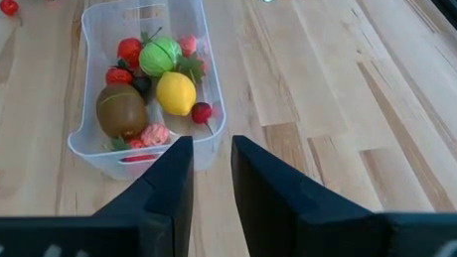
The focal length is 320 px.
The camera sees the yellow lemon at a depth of 34 centimetres.
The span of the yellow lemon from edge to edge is 4 centimetres.
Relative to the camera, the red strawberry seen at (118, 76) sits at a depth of 38 centimetres.
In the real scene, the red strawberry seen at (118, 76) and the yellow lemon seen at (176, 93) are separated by 8 centimetres, point to point.
